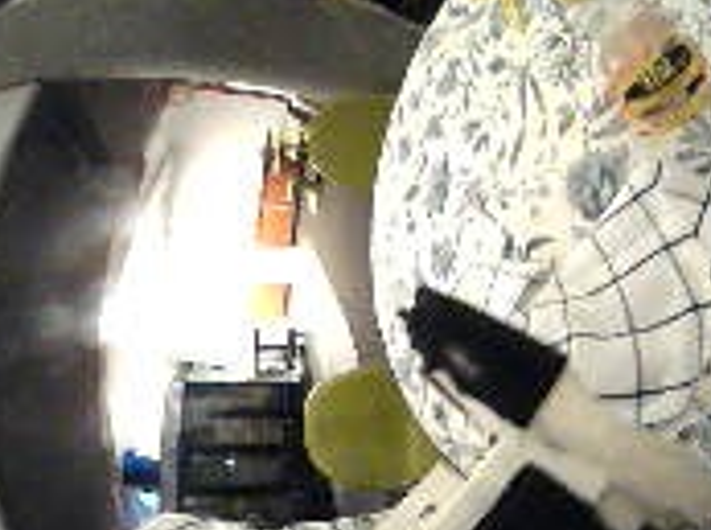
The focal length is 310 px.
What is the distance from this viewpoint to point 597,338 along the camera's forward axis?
0.21 m

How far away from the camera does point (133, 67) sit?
1263 millimetres

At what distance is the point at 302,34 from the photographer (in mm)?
1338

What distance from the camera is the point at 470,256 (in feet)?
1.48

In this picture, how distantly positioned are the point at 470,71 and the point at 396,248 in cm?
37.7

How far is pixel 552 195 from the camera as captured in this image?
32.2cm

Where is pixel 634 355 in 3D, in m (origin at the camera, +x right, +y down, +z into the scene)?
(0.209, 0.060, 0.173)

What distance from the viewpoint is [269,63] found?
1.41m

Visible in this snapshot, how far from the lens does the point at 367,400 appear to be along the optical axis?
3.527ft

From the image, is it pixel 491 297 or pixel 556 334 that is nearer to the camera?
pixel 556 334

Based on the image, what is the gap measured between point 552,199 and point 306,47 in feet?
5.02

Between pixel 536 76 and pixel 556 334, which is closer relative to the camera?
pixel 556 334

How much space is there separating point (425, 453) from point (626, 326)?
974 mm

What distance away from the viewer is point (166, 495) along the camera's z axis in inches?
94.57

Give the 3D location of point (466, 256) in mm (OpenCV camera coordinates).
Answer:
(168, -15, 458)

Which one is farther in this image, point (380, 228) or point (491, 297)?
point (380, 228)

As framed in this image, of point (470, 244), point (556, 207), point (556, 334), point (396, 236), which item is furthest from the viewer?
point (396, 236)

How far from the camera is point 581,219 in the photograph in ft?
0.93

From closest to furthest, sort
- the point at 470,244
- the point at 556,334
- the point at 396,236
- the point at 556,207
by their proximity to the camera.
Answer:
1. the point at 556,334
2. the point at 556,207
3. the point at 470,244
4. the point at 396,236

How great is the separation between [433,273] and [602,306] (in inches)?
12.51

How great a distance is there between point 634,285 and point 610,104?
0.20 m

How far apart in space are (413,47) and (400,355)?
1.62 metres

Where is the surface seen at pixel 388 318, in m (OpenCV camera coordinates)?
(0.073, 0.117, 0.678)
